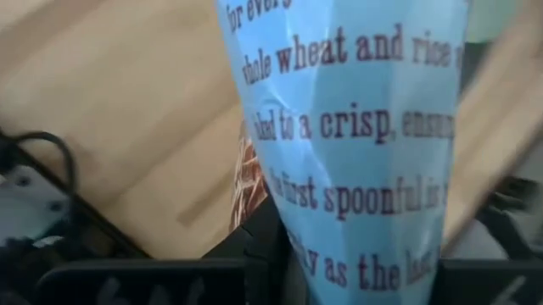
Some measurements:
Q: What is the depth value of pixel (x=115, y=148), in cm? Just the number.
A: 26.9
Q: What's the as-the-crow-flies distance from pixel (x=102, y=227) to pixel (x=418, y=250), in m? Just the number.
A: 0.279
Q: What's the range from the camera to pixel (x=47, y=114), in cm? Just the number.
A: 24.8
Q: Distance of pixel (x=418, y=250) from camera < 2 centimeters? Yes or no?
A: No.
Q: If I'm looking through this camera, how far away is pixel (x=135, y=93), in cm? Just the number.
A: 26.9
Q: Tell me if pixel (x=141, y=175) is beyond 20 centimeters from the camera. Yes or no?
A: Yes.
